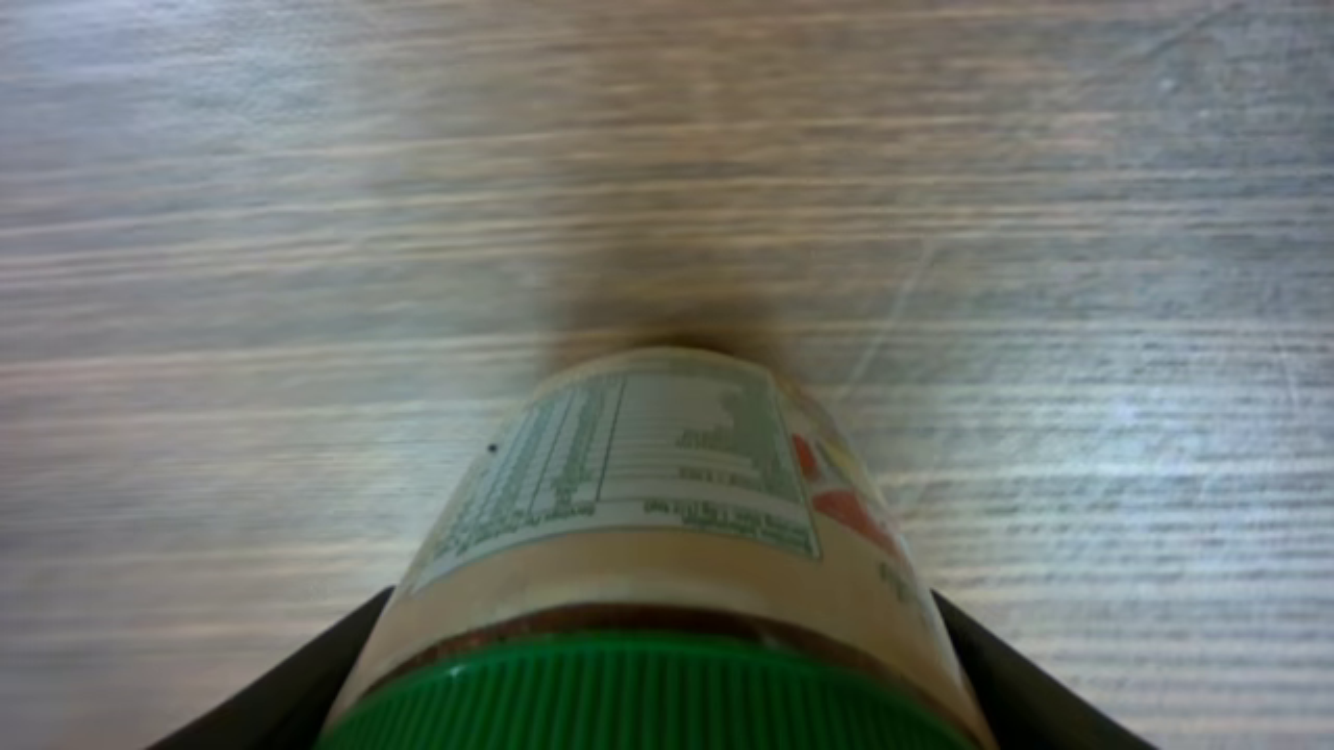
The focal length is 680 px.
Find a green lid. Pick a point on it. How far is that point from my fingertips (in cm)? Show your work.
Where the fingertips would meet: at (658, 621), depth ≈ 9.5 cm
Green lid: at (599, 690), depth ≈ 5.0 cm
Forward = object depth - fingertip depth = 5.0 - 9.5 = -4.5 cm
Right of the fingertips ≈ -0.4 cm
Down from the fingertips ≈ -1.1 cm
Distance = sqrt(forward^2 + right^2 + down^2) = sqrt((-4.5)^2 + (-0.4)^2 + (-1.1)^2) = 4.6 cm
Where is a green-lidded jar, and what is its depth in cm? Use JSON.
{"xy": [663, 596], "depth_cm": 5.6}
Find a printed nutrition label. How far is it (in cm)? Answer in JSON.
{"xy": [647, 448], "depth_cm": 7.4}
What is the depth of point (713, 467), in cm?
7.2
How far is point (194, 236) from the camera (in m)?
0.115
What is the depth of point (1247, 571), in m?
0.139
